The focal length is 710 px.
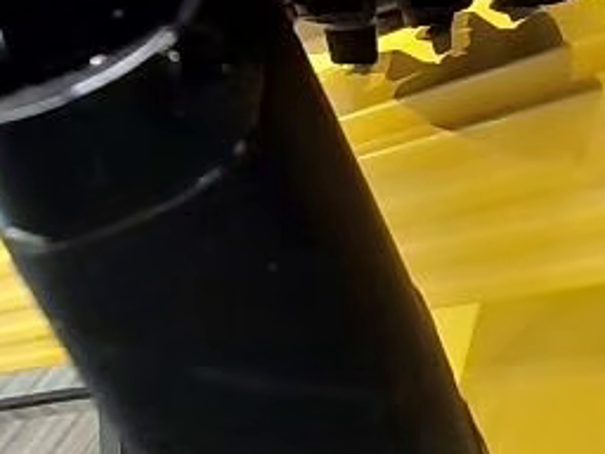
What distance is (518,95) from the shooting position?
12.6 centimetres

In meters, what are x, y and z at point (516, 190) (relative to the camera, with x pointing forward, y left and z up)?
(0.132, -0.041, 0.007)

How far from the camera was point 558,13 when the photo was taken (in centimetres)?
12.8

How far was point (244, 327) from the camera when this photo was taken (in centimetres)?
6.3

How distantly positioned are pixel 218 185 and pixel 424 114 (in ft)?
0.28

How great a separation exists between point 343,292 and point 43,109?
29 millimetres

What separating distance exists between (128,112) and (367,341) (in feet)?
0.10

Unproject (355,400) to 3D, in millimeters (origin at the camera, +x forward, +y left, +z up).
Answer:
(67, -5, -16)

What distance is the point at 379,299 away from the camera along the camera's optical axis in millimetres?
67

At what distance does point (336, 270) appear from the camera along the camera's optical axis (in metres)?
0.06

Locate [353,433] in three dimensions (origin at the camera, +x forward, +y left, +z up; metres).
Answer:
(0.068, -0.005, -0.019)

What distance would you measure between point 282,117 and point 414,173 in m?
0.08

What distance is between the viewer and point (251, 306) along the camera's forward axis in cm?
6.2

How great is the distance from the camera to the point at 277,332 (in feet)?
0.21

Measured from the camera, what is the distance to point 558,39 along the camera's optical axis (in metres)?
0.12

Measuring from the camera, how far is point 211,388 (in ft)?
0.21
